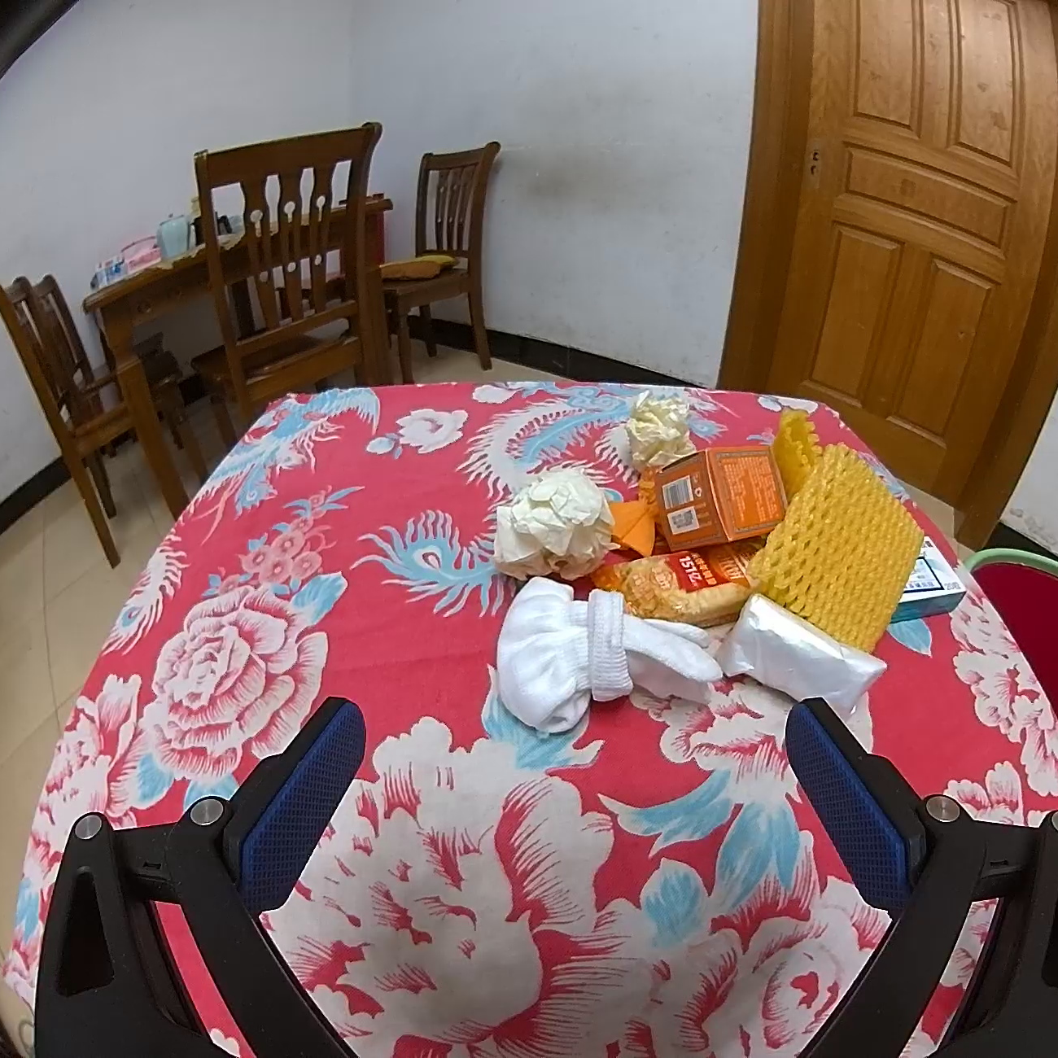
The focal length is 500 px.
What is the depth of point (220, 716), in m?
0.18
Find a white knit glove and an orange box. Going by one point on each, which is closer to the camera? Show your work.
White knit glove: at (566, 655), depth ≈ 18.6 cm
Orange box: at (720, 494), depth ≈ 22.4 cm
Compare the depths: 18.6 < 22.4
Closer to the camera: white knit glove
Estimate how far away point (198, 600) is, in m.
0.23
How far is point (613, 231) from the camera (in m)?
1.38
